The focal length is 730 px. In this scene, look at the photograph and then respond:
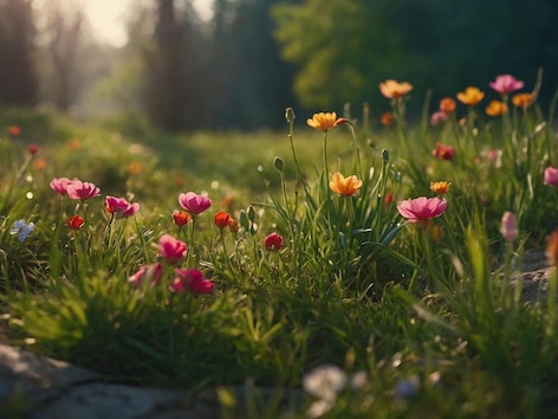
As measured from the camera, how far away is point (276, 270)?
8.54 feet

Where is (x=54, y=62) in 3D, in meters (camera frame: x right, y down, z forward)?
(-8.14, -5.35, 26.08)

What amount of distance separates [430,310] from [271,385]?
678 millimetres

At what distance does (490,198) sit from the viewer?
357cm

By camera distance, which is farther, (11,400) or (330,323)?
(330,323)

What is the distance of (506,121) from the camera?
3.83 meters

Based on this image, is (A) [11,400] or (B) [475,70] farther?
(B) [475,70]

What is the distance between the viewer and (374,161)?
3349 mm

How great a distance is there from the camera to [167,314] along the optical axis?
2063mm

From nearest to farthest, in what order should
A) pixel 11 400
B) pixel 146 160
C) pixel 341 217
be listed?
pixel 11 400 < pixel 341 217 < pixel 146 160

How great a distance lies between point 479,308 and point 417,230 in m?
0.90

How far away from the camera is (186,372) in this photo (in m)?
1.96

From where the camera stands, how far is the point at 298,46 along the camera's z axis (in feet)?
72.0

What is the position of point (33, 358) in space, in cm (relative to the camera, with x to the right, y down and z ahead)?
(-66, 40, 192)

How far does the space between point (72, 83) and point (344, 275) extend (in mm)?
45898

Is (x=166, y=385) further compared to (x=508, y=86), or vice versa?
(x=508, y=86)

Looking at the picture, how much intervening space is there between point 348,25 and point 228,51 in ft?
34.9

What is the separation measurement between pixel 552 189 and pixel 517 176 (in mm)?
172

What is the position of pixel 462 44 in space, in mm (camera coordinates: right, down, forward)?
(4424, -3974, 17680)

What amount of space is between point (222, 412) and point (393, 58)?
18.6m

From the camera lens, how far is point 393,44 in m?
20.0

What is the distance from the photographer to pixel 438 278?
238 centimetres

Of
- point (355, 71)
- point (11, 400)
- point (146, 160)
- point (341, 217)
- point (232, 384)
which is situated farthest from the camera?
point (355, 71)
